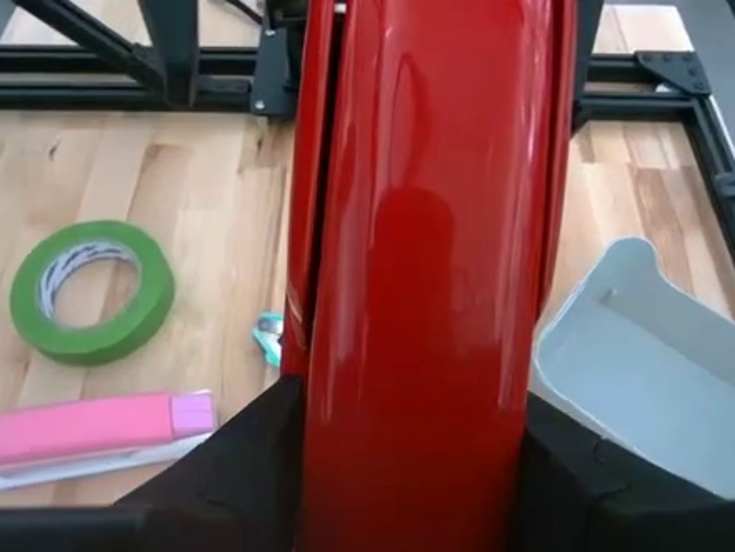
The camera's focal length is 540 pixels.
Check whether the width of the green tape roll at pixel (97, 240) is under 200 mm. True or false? True
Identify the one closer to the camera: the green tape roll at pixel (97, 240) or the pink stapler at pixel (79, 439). The pink stapler
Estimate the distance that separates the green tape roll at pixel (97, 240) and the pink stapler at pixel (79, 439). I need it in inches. Approximately 7.2 in
